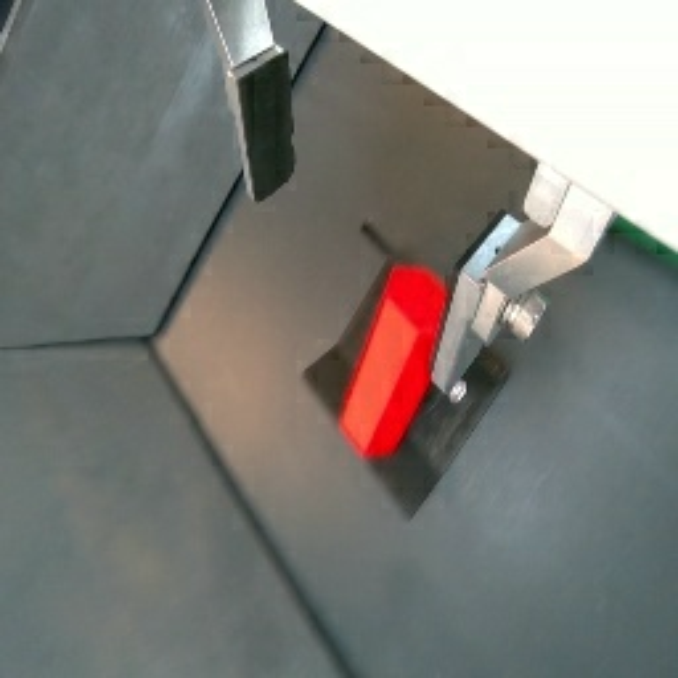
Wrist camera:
Operator: Check which of the point at (655, 475) and the point at (51, 644) is farther from the camera.
[a] the point at (51, 644)
[b] the point at (655, 475)
Robot: [a] the point at (51, 644)
Operator: In terms of depth, which comes first from the camera: the point at (109, 258) or the point at (427, 448)?
[a] the point at (109, 258)
[b] the point at (427, 448)
Robot: [b] the point at (427, 448)
Operator: Camera-to-point at (199, 403) range?
[a] 42.6 centimetres
[b] 24.6 centimetres
Robot: [a] 42.6 centimetres
Operator: What is the depth value of the point at (213, 149)?
[a] 18.6 centimetres
[b] 40.7 centimetres
Robot: [b] 40.7 centimetres
